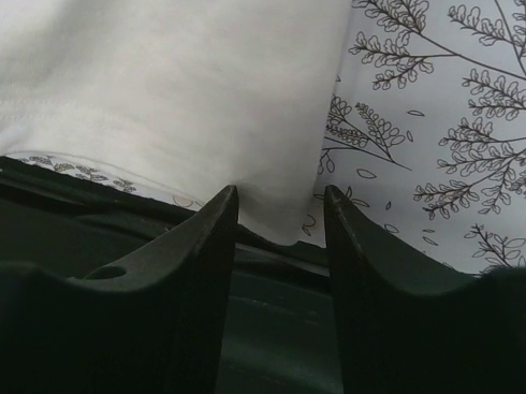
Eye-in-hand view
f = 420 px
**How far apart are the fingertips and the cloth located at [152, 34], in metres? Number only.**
0.069

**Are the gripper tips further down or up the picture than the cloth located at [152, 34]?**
down

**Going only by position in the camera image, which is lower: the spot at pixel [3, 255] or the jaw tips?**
the spot at pixel [3, 255]

